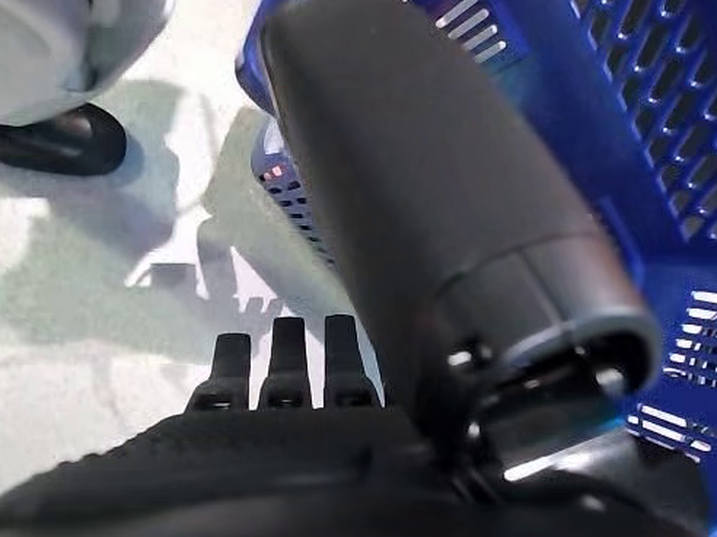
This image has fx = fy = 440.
**Question:** What's nearer the camera in this picture, the spot at (605, 418) or the spot at (181, 258)?
**Answer:** The spot at (605, 418).

**Question:** Taking depth into account, what's the distance between the spot at (85, 109) and the spot at (379, 153)? Report lengths in cm.
**Answer:** Around 42.3 cm.

**Question:** Tell me how far into the scene the spot at (706, 290) sits, measured from the camera. Report lengths in cm.
**Answer:** It's 40.8 cm away.

**Question:** Can you tell how far the spot at (85, 109) is from the camera? Report lengths in cm.
**Answer:** Somewhere near 38.6 cm.

